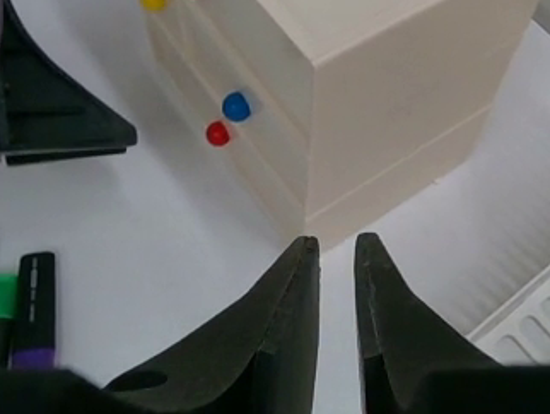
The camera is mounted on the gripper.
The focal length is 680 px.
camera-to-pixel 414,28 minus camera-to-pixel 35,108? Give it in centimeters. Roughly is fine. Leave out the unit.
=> -10
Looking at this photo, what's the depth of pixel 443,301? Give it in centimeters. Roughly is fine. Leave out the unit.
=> 50
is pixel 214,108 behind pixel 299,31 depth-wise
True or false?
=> True
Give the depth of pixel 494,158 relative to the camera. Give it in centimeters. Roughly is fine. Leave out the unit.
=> 55
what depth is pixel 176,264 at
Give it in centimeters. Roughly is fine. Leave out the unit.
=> 51
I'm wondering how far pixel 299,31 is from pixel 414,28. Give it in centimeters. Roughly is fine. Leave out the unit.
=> 6
